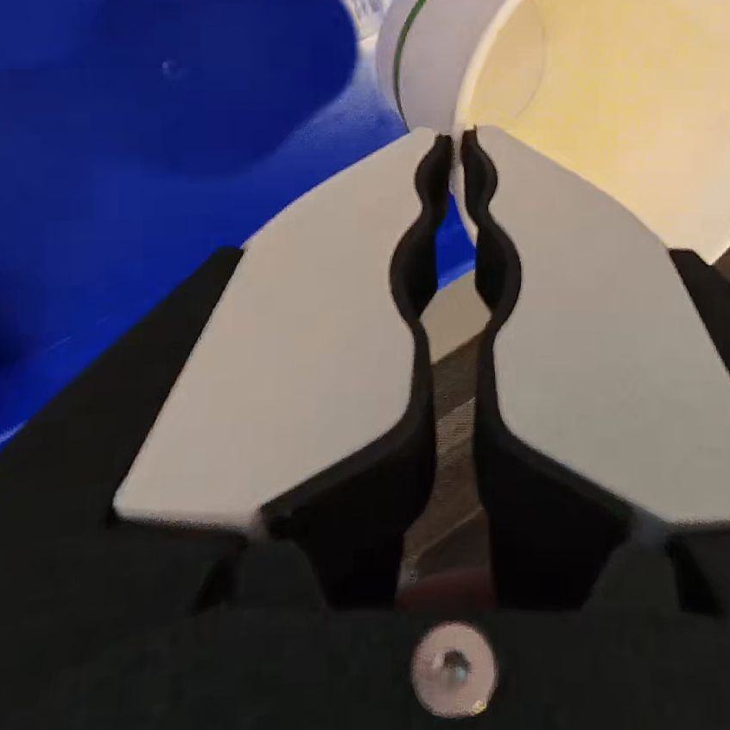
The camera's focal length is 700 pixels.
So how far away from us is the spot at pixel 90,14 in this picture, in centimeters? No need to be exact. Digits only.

28

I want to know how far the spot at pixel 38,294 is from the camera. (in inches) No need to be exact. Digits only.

13

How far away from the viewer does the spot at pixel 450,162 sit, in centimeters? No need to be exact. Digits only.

12

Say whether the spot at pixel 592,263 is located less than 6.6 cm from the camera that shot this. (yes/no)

no

